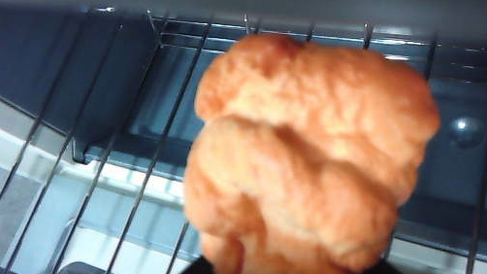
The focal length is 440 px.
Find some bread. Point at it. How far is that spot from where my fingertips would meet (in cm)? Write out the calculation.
Where the fingertips would meet: pixel (289, 244), depth ≈ 12.3 cm
Bread: pixel (308, 153), depth ≈ 8.4 cm
Ahead = object depth - fingertip depth = 8.4 - 12.3 = -3.9 cm
Right of the fingertips ≈ 0.3 cm
Down from the fingertips ≈ -2.7 cm
Distance = √(ahead² + right² + down²) = √((-3.9)² + 0.3² + (-2.7)²) = 4.8 cm
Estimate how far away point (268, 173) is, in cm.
8.1
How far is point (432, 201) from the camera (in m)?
0.190
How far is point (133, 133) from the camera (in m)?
0.247
